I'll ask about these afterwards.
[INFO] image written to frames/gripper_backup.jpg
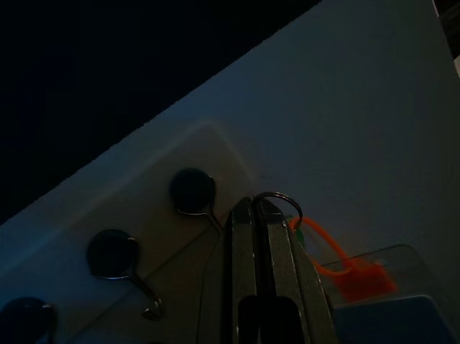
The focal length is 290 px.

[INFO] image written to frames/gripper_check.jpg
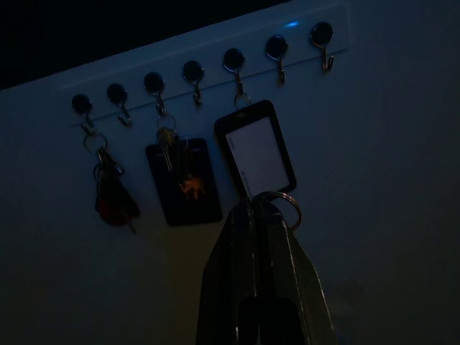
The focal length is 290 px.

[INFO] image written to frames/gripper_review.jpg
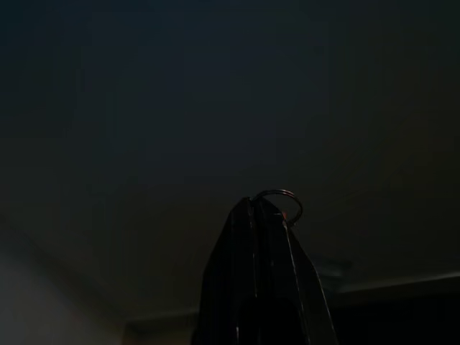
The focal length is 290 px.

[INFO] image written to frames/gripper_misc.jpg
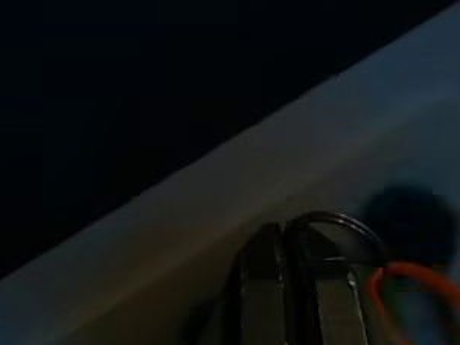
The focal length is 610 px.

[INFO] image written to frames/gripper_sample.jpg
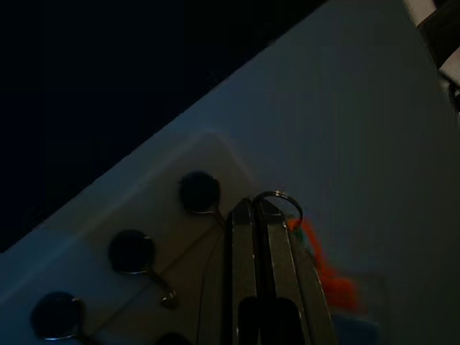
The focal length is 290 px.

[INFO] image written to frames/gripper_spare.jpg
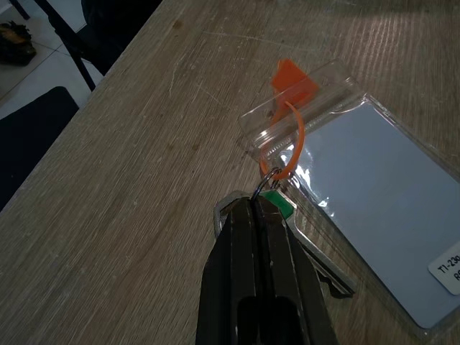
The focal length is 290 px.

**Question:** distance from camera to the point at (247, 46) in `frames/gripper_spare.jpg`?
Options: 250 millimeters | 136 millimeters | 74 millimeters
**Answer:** 250 millimeters

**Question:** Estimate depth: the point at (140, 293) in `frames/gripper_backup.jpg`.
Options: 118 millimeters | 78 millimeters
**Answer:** 118 millimeters

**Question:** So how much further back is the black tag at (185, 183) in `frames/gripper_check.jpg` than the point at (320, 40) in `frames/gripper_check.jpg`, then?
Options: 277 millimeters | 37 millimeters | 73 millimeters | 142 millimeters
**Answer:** 37 millimeters

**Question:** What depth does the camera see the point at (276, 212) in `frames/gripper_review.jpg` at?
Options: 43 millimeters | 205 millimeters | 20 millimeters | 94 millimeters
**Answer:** 94 millimeters

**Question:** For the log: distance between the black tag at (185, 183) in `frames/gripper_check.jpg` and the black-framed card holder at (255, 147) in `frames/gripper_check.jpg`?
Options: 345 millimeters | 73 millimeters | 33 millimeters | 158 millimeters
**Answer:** 73 millimeters

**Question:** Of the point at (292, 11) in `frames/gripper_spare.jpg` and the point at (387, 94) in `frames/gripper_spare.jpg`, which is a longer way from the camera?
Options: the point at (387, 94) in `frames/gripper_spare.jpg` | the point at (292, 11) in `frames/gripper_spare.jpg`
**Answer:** the point at (292, 11) in `frames/gripper_spare.jpg`

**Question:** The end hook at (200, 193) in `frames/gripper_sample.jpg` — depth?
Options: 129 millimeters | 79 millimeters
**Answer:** 129 millimeters

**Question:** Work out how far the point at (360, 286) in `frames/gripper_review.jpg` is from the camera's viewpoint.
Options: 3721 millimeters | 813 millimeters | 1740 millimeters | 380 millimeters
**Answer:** 813 millimeters

